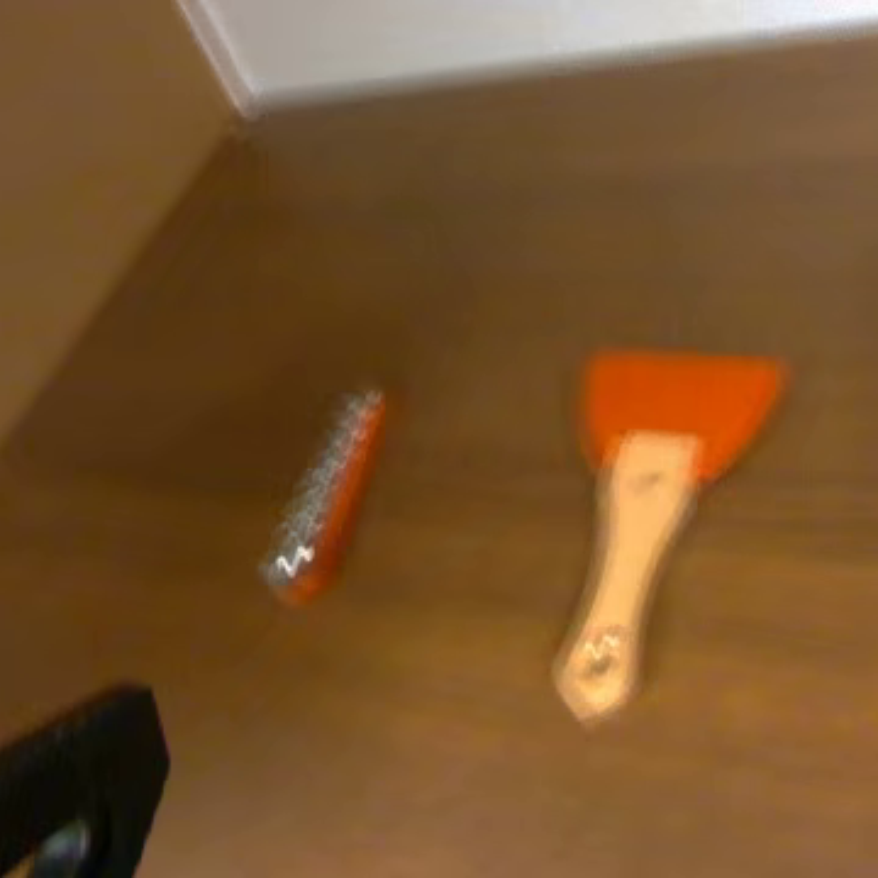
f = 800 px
Q1. Along the approach axis only, how far from the fingertips to the screwed cream handle at (x=647, y=479)? Reply in plain English.
A1. Around 9.6 in forward.

Q2. Does the screwed cream handle at (x=647, y=479) appear on the right-hand side relative to the gripper? (yes/no)
A2. Yes

Q3. Is the gripper going to be short of the orange-bladed scraper at (x=679, y=406) even after moving 7.9 in in the direction it points? (yes/no)
A3. Yes

Q4. Exercise: find the lateral displacement from the fingertips to the orange-bladed scraper at (x=679, y=406). Reply in plain English.
A4. My estimate is 2.6 in to the right.

